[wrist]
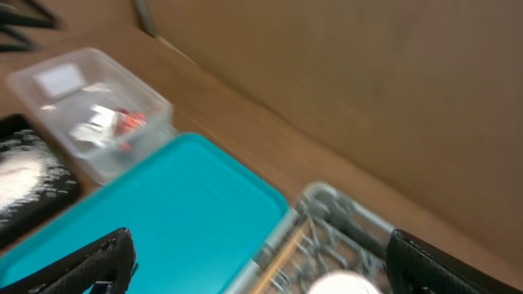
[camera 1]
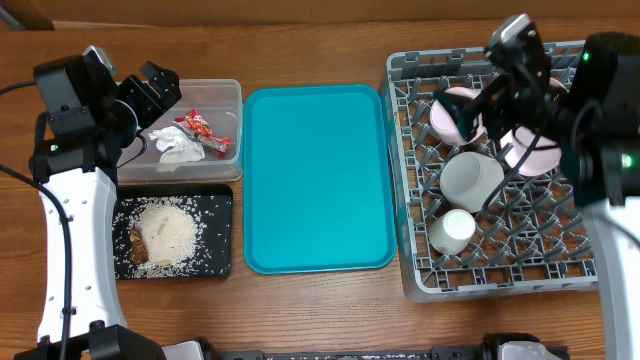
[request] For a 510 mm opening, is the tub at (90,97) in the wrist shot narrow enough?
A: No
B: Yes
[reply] B
